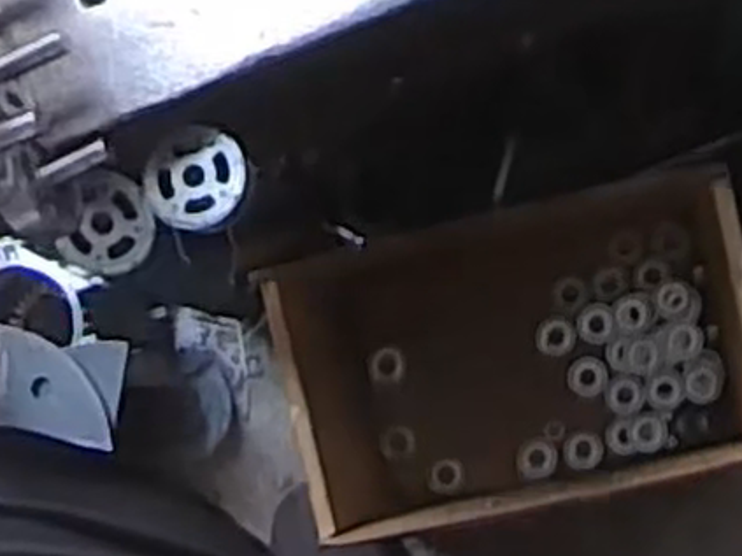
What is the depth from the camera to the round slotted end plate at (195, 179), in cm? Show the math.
Edges: (141, 178), (249, 178)
Real size parallel to the image plane ~ 5.3 cm
Size in pixels = 249 - 141 = 108 px
Focal length ~ 1230 px
Distance from the camera = focal length * real size / size in pixels = 1230 * 5.3 / 108 = 60.4 cm
